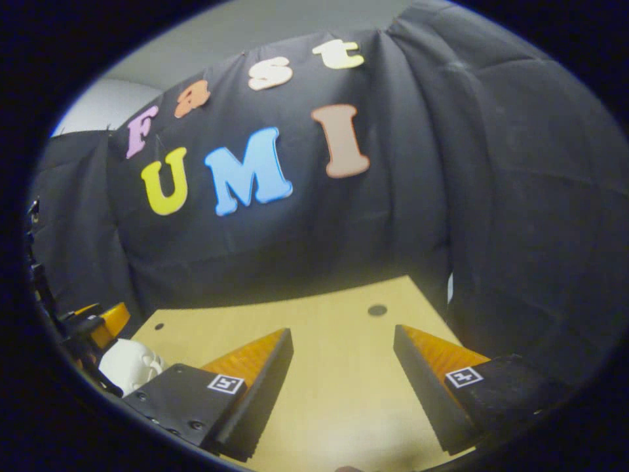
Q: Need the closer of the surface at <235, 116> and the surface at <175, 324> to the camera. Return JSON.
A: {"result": "surface at <175, 324>"}
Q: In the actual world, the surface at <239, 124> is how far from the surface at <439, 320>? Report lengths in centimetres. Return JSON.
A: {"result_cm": 102}
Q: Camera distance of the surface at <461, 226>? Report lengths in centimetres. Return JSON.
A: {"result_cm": 58}
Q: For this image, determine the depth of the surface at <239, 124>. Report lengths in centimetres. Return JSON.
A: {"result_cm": 73}
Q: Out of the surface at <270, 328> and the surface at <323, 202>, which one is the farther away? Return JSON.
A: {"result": "surface at <323, 202>"}
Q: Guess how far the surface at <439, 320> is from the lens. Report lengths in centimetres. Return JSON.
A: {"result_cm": 38}
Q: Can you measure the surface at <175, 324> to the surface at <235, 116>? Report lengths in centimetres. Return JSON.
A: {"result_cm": 99}
